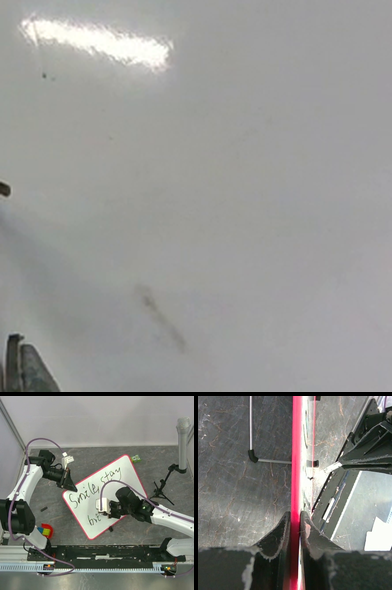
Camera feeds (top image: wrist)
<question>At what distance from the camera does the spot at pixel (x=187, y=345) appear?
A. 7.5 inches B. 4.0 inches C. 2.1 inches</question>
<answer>A. 7.5 inches</answer>
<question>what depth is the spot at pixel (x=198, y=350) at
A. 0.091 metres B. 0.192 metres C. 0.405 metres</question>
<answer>B. 0.192 metres</answer>
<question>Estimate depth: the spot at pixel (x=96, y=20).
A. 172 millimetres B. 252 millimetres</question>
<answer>A. 172 millimetres</answer>
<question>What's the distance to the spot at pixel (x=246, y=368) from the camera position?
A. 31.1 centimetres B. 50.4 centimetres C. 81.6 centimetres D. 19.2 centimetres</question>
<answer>D. 19.2 centimetres</answer>
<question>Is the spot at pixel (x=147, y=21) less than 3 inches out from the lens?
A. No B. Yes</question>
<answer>A. No</answer>
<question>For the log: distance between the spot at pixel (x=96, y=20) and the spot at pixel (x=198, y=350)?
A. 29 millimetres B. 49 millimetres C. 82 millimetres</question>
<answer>C. 82 millimetres</answer>
